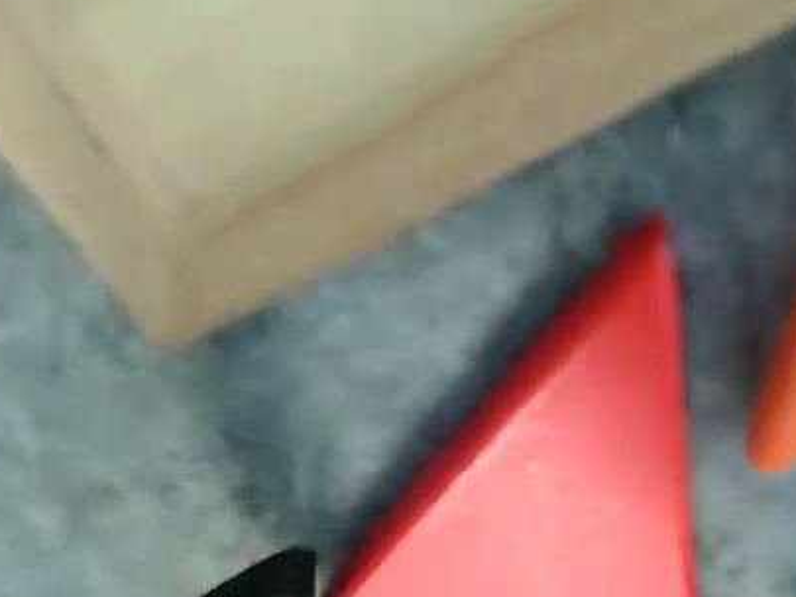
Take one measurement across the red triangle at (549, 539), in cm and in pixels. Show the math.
True size ≈ 3.9 cm
Edge pixels: (360, 553), (690, 529)
Apparent size = sqrt((690 - 360)^2 + (553 - 529)^2) = 331 px
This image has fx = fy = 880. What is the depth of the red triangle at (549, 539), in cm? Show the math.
Distance = focal length * true size / apparent size = 880 * 3.9 / 331 = 10.4 cm
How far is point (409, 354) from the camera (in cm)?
10.2
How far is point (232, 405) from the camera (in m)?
0.11
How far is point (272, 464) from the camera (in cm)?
11.4
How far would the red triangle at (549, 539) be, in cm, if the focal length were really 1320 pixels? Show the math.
Distance = focal length * true size / apparent size = 1320 * 3.9 / 331 = 15.6 cm
